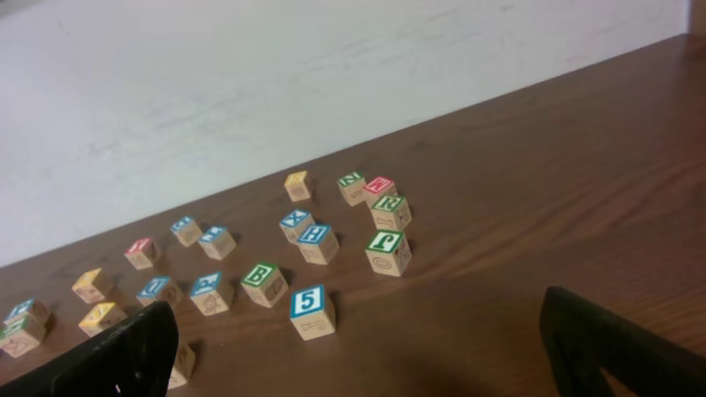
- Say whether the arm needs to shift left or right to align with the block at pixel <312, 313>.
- It's left for the block at pixel <312, 313>.
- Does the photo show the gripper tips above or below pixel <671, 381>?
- The gripper tips appear above pixel <671, 381> in the photo.
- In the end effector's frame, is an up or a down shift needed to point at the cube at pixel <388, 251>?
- It's down in the gripper's frame.
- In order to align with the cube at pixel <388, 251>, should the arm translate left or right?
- right
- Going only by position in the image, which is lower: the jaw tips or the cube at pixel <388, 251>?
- In the image, the jaw tips appear lower than the cube at pixel <388, 251>.
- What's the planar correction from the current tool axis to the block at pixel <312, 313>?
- You'd move 1.2 in left and 5.4 in down.
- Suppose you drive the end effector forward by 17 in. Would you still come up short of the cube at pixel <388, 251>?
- No
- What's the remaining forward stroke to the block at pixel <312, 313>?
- Roughly 6.1 in.
